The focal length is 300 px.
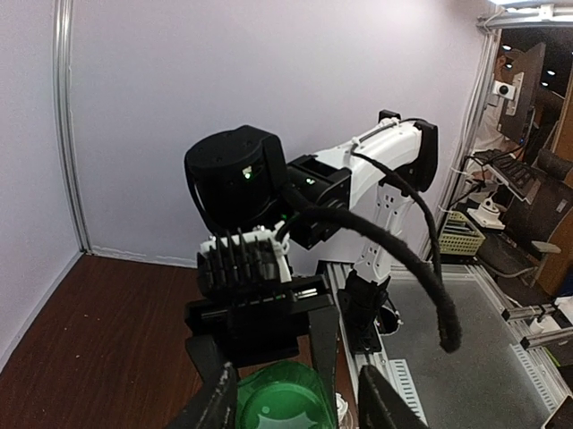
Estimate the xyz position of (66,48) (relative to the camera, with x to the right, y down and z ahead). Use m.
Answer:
(-0.548, -0.422, 0.497)

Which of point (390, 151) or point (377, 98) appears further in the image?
point (377, 98)

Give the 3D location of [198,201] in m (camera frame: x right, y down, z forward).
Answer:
(-0.073, -0.017, 0.220)

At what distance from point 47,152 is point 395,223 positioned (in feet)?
2.63

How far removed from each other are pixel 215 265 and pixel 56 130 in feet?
2.52

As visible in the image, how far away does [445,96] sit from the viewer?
617 mm

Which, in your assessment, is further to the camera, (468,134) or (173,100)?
(468,134)

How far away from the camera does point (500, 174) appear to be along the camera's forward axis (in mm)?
603

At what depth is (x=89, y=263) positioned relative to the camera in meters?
0.69

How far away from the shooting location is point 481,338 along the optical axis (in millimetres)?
625

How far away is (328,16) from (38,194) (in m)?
0.77

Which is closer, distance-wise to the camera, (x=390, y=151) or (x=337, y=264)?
(x=390, y=151)

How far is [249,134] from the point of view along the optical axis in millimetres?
223

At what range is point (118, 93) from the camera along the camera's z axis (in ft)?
1.90

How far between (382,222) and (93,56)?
0.74 meters

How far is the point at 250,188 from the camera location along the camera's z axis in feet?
0.69

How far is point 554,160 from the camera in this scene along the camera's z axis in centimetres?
145.7

